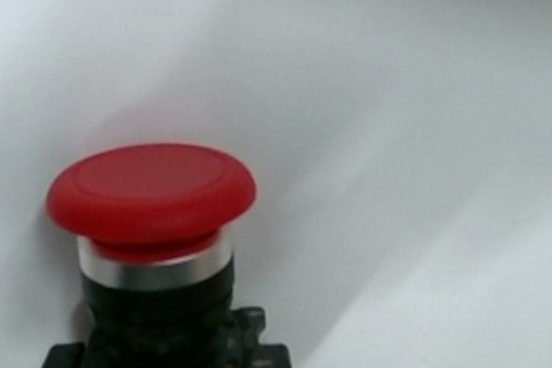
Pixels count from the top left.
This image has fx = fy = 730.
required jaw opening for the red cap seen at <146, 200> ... 36 millimeters
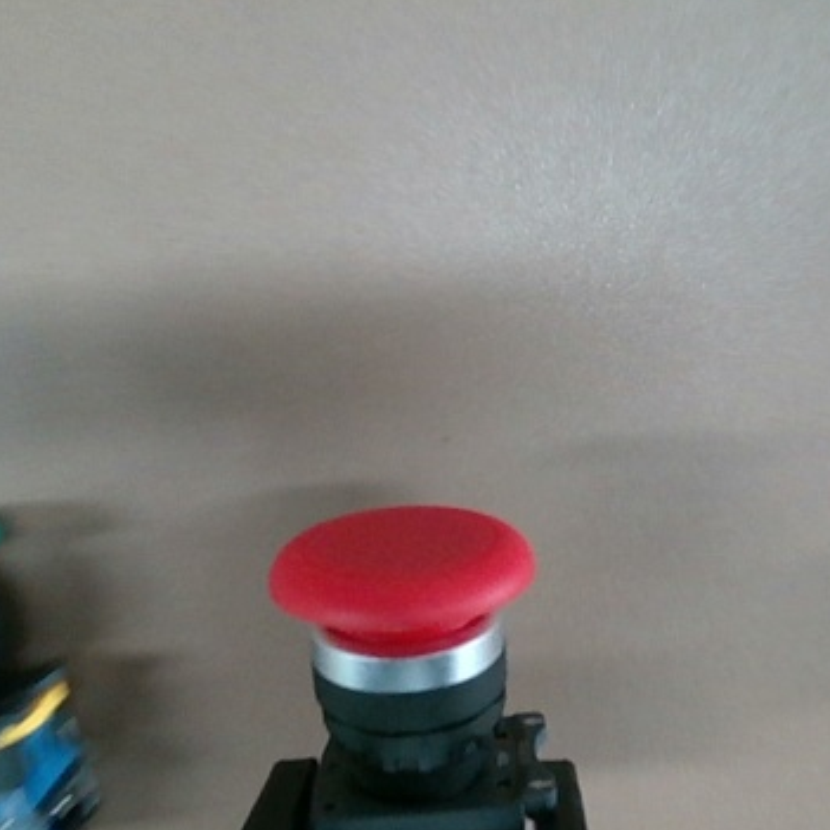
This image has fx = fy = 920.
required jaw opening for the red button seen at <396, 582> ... 37 millimeters
